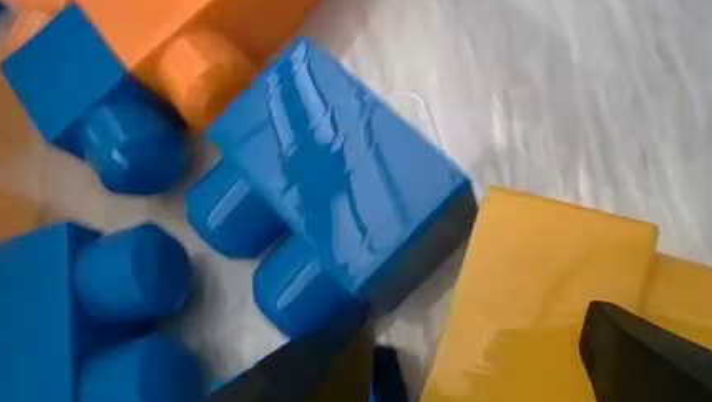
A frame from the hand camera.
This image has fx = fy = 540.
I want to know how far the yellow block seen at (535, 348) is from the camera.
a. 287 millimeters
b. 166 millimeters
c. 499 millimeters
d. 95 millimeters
d
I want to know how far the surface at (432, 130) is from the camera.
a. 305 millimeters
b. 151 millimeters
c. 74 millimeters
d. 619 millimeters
b
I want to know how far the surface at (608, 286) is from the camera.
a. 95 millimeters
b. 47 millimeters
a
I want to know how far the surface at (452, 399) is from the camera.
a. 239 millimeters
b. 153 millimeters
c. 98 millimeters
c
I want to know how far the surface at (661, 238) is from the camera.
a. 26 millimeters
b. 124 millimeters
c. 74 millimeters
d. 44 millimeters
b
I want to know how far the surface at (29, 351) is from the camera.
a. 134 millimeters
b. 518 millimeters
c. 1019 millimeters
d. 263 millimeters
a
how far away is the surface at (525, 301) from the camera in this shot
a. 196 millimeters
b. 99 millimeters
b
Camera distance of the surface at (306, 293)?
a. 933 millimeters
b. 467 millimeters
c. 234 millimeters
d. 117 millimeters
d
